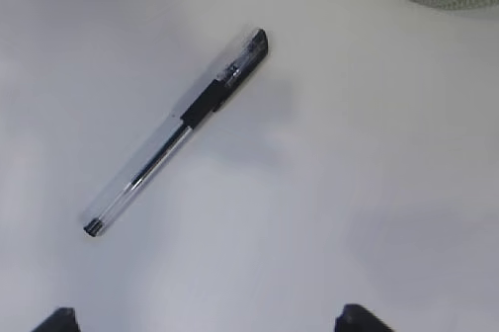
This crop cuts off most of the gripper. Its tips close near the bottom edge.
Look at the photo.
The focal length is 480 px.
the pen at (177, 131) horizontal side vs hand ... left
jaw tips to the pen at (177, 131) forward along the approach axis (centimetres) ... 16.9
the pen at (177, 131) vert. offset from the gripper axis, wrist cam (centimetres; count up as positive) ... 0.5
